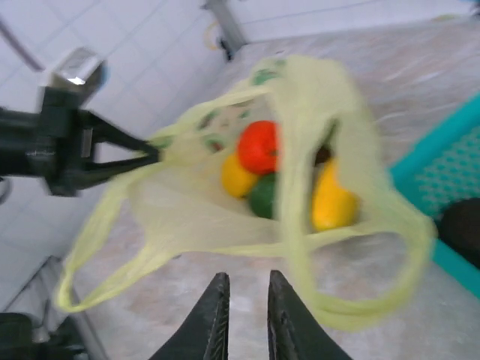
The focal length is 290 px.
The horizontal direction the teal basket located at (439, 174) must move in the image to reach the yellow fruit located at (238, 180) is left.
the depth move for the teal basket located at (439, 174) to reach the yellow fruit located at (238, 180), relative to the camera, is farther
